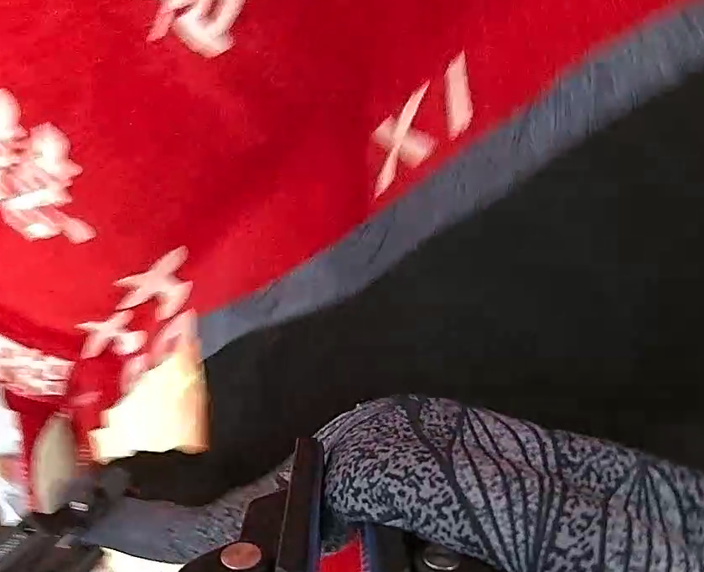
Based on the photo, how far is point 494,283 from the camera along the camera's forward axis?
24.0cm

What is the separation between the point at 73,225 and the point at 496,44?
0.456m

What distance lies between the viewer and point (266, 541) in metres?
0.081

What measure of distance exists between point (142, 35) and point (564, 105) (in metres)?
0.271

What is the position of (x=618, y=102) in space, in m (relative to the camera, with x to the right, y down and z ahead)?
(0.116, -0.082, 0.194)

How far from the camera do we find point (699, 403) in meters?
0.151

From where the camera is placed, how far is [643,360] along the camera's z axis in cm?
17.2

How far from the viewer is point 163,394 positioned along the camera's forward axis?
586 millimetres

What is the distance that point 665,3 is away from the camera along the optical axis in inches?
6.92

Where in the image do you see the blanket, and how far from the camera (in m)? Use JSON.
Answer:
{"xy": [149, 90], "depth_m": 0.347}

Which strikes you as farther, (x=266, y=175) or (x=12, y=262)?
(x=12, y=262)

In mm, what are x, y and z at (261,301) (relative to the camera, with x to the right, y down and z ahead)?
(-76, 13, 424)

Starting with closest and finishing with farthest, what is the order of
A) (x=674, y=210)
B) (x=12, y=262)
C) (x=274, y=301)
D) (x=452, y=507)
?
(x=452, y=507), (x=674, y=210), (x=274, y=301), (x=12, y=262)

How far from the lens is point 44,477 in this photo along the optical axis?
3.527 ft

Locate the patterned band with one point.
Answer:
[585, 509]

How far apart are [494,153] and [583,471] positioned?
19.3cm

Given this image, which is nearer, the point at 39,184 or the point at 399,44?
the point at 399,44

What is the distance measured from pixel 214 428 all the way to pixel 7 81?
0.372 metres

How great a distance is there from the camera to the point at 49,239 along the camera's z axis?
528mm
